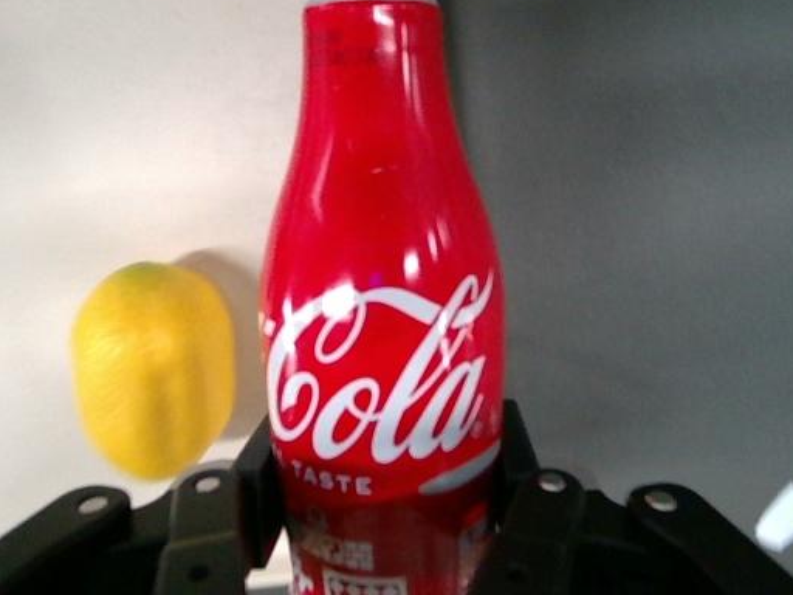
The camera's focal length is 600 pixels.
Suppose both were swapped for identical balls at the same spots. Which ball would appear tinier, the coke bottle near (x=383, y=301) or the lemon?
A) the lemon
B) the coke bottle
A
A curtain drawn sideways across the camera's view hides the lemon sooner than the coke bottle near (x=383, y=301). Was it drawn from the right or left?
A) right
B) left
B
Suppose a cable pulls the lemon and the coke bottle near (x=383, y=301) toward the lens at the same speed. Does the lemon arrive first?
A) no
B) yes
A
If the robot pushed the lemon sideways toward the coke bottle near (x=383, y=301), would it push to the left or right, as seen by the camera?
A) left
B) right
B
